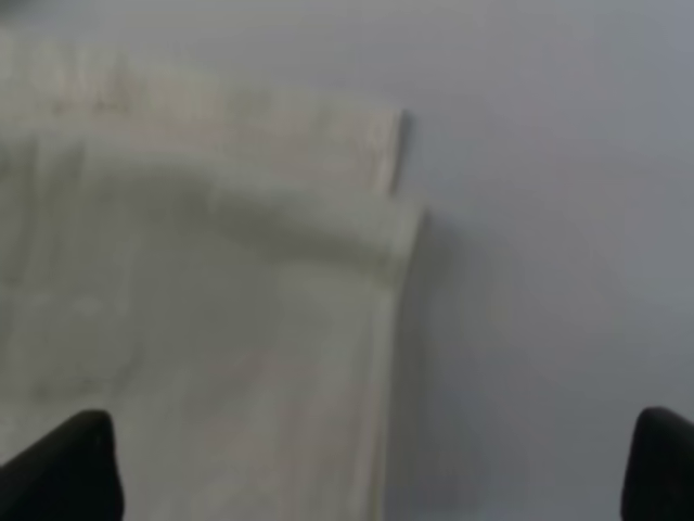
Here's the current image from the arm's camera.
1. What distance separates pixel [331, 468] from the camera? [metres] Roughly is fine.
It's roughly 0.20 m from the lens.
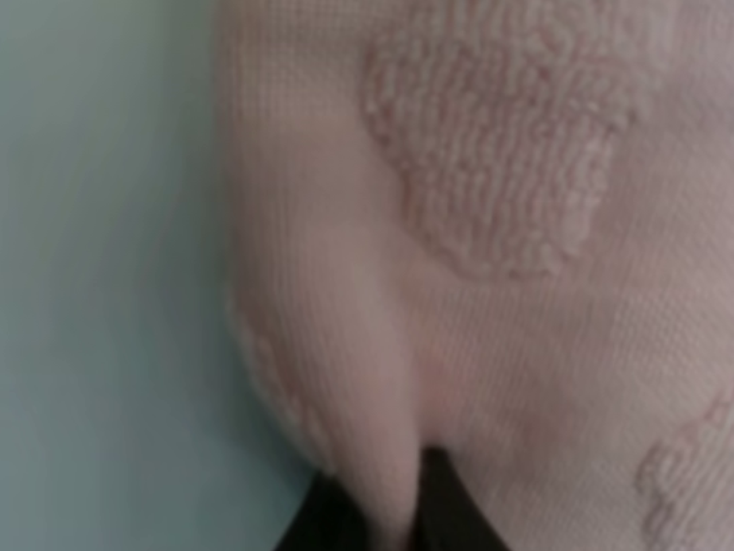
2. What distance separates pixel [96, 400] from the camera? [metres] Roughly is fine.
It's roughly 0.11 m from the lens.
